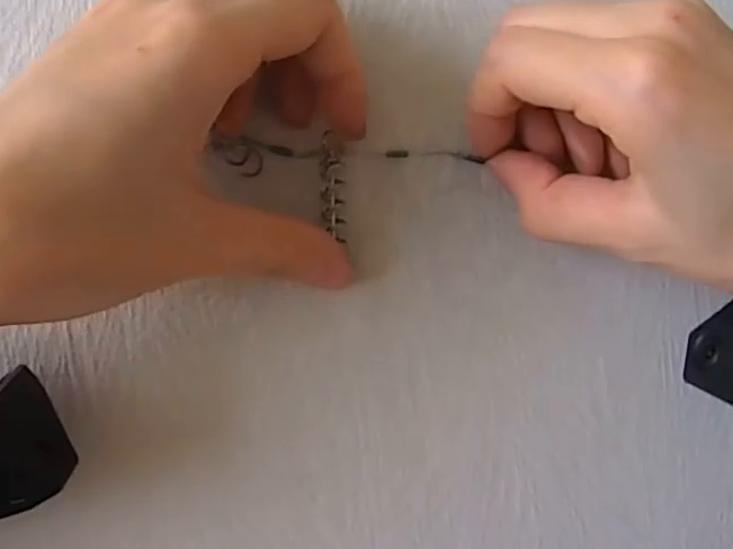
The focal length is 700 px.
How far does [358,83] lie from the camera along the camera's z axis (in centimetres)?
17.4

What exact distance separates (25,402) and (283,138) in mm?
99

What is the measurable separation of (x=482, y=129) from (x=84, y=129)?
0.353ft

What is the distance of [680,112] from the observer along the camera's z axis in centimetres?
12.9

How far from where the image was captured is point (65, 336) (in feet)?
0.596

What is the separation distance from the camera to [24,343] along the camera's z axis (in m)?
0.180

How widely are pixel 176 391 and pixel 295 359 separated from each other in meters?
0.034

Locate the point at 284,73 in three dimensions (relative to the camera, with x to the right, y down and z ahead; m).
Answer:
(-0.022, -0.056, 0.186)

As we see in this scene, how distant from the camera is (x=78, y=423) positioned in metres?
0.181

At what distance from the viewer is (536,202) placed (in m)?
0.177

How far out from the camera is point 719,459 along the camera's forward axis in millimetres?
207

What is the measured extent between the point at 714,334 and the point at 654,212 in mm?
61

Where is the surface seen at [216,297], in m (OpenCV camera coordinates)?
(-0.041, 0.007, 0.188)

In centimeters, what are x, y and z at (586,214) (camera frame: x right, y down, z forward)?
(5.6, -1.5, 16.9)

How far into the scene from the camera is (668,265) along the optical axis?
0.524ft

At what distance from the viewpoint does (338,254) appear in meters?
0.179
